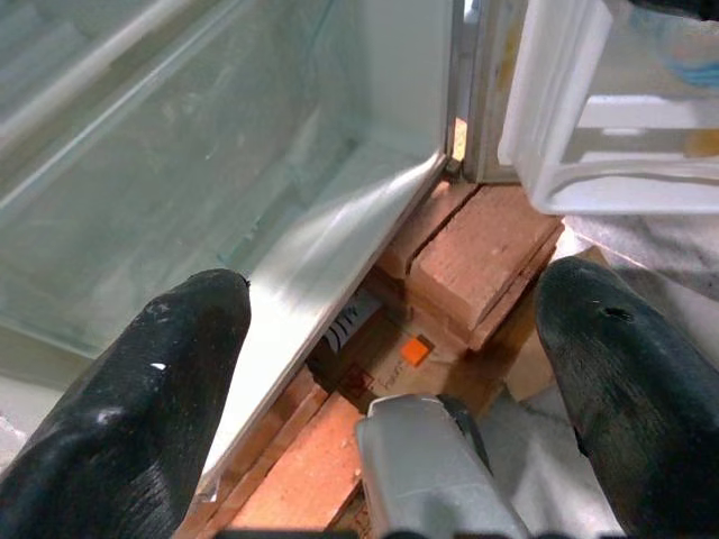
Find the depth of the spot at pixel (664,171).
35.4 centimeters

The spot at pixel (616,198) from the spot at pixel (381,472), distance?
28.8 centimeters

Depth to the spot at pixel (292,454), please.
52.6 centimeters

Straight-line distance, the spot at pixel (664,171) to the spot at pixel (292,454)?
46.5 centimeters

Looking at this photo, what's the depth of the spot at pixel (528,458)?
58.4 centimeters

